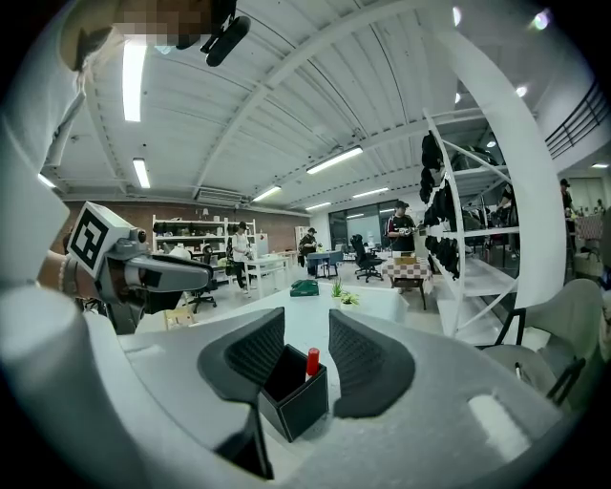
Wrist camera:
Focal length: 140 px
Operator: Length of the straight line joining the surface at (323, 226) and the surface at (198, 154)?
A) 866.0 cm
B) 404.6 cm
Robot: B
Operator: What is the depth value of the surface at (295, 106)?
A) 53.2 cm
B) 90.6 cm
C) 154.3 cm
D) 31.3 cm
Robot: C
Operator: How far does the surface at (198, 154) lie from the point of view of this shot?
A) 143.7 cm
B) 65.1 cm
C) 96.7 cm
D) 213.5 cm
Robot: D
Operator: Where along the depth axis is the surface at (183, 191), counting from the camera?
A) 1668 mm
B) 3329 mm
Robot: B
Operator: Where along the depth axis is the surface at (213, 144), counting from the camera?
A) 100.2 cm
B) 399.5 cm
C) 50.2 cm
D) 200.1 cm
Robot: D
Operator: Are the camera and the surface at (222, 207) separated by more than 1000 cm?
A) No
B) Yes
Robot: A
